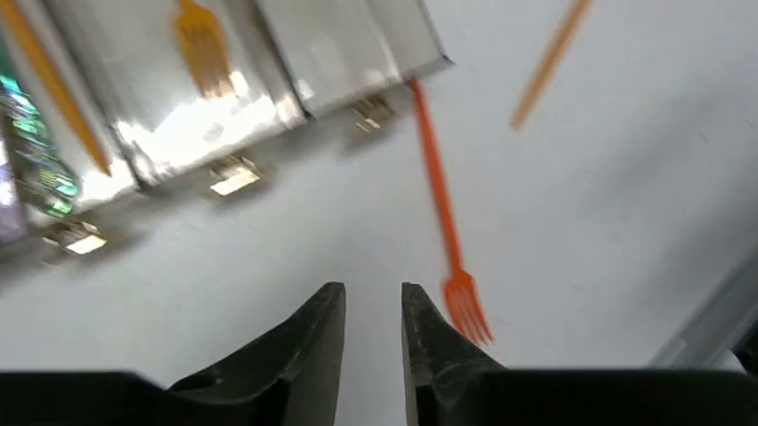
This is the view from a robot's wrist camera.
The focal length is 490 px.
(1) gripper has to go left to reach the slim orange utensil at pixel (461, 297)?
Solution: No
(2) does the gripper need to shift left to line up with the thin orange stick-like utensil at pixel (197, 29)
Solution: Yes
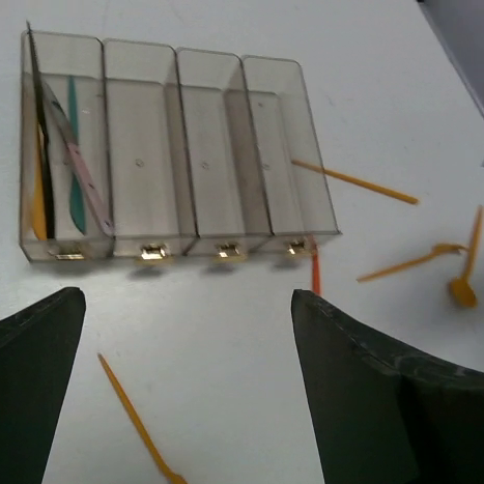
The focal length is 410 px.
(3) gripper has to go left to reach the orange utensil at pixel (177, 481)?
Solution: Yes
